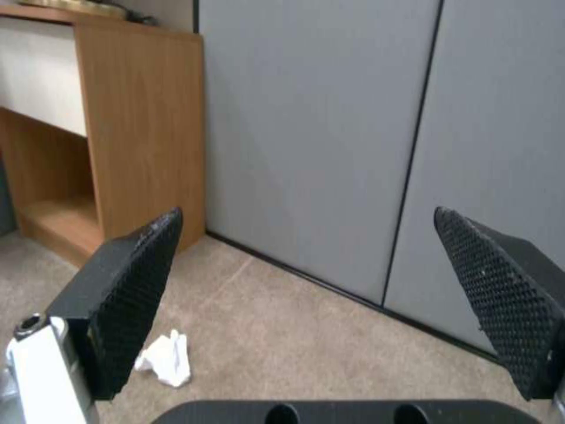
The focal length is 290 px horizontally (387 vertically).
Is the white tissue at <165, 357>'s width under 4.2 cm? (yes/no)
No
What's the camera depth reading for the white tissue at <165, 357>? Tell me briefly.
Depth: 55.3 cm.
